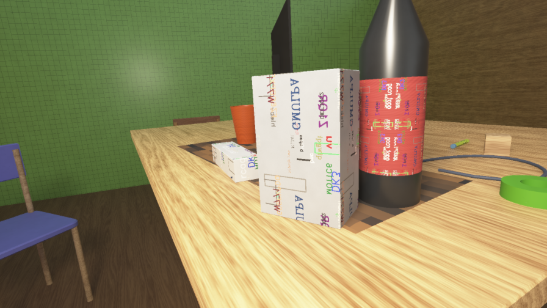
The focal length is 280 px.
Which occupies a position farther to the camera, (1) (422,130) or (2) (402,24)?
(1) (422,130)

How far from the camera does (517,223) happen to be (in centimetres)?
28.6

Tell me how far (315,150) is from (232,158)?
0.209 metres

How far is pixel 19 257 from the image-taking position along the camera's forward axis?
2010 millimetres

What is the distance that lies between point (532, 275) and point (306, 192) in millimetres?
189

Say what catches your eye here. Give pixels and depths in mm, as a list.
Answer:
- box (308, 144): 292 mm
- cup (244, 123): 787 mm
- cube (497, 144): 535 mm

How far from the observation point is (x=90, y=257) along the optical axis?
195.9cm

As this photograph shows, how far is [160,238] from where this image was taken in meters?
2.166

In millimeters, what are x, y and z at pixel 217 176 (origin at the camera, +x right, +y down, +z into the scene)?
(-101, 41, 506)

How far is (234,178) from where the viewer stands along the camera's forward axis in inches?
18.47

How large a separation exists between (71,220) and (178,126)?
74.9cm

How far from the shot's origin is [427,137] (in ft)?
2.502

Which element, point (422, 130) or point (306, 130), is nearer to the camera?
point (306, 130)

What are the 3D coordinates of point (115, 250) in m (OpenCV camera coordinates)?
(-1.124, 0.689, 2.028)

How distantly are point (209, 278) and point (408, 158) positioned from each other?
0.808 feet

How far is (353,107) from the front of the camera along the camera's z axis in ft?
0.993

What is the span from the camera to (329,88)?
10.55 inches
